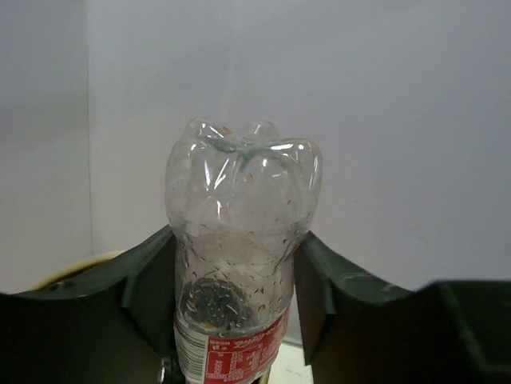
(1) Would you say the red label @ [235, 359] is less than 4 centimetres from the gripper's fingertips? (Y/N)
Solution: N.
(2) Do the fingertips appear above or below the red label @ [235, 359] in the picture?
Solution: Above.
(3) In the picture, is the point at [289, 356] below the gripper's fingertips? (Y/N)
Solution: Y.
